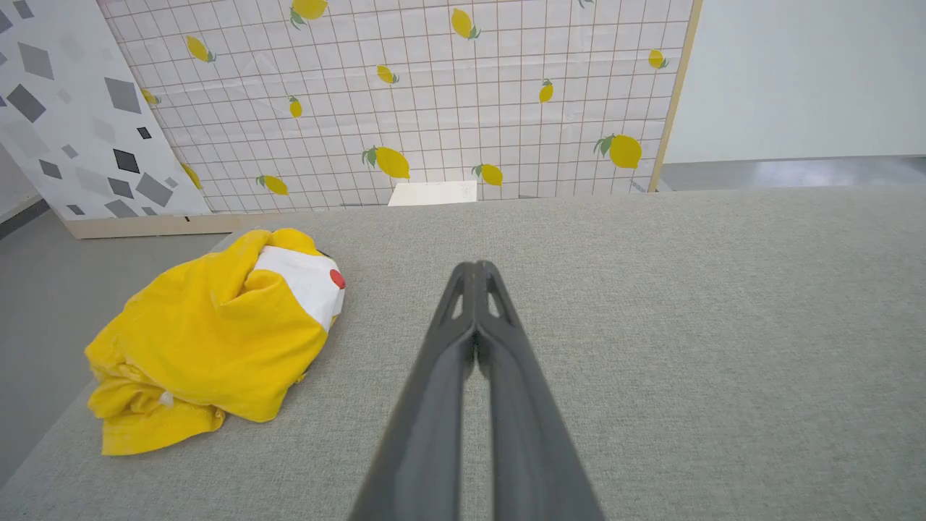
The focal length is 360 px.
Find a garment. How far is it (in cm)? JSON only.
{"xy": [210, 339], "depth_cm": 22.4}
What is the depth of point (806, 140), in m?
1.004
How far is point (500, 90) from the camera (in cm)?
79.8
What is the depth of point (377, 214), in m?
0.437
